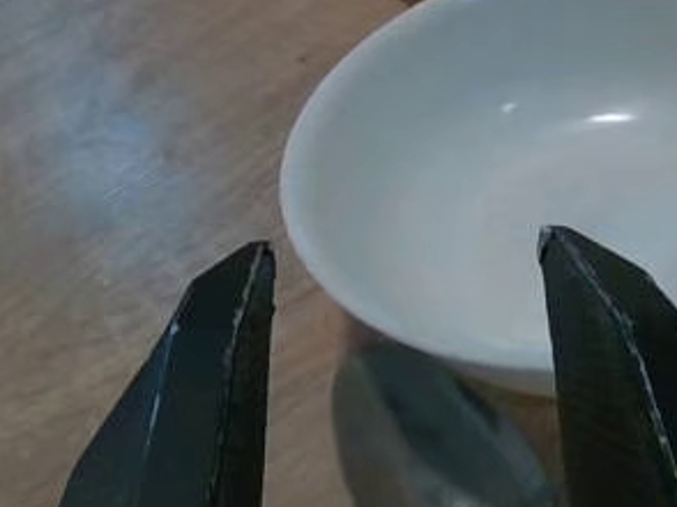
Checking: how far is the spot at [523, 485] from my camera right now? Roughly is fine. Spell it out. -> One hundred ninety-seven millimetres
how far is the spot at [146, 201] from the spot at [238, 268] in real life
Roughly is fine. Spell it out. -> Two hundred thirty-three millimetres
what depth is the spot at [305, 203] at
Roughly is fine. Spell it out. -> Two hundred twenty-nine millimetres
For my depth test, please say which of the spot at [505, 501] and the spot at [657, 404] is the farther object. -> The spot at [505, 501]
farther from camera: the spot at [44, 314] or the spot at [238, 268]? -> The spot at [44, 314]
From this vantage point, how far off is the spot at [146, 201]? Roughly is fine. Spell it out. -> Three hundred twenty-four millimetres
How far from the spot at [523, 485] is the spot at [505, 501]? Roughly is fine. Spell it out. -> Five millimetres
